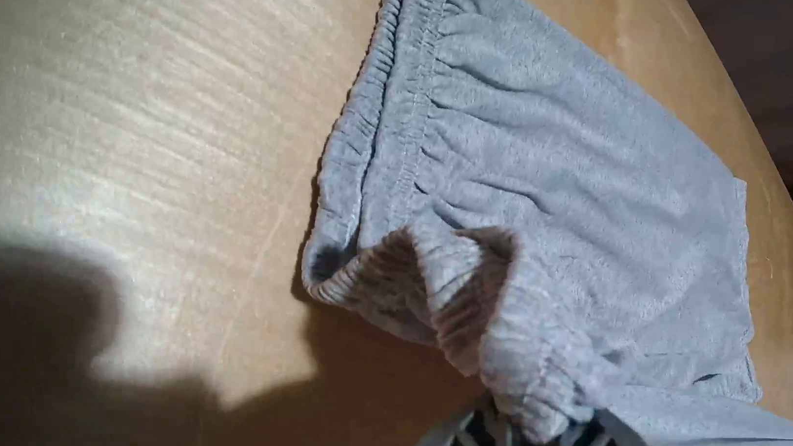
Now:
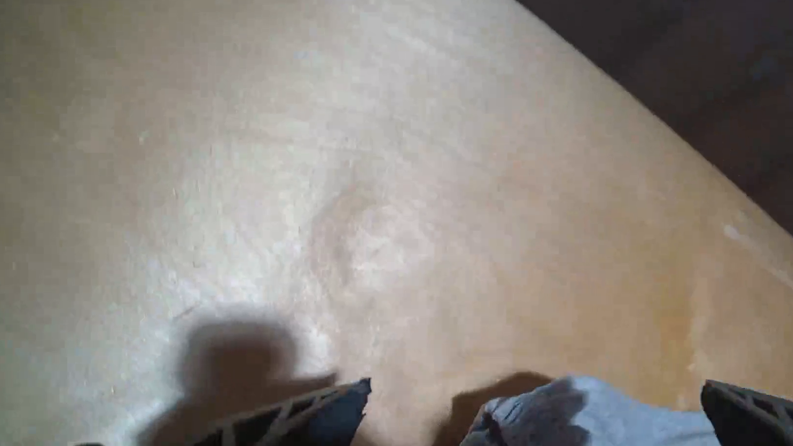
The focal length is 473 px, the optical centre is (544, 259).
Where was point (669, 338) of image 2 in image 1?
[601, 6]
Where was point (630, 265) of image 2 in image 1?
out of view
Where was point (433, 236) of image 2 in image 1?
out of view
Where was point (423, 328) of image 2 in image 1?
out of view
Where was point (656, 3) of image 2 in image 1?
out of view
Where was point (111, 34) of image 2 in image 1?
out of view
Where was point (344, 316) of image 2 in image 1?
out of view
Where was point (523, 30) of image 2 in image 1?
out of view
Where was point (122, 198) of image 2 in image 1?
out of view
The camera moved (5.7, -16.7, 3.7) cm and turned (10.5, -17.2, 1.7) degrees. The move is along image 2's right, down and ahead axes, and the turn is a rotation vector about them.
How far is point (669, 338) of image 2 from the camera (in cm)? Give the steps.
Same point in image 1: (601, 6)
Lens distortion: too large to triangulate
Depth: about 28.4 cm
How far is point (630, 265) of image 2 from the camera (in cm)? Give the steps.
Same point in image 1: out of view, so can't triangulate
Depth: about 28.1 cm
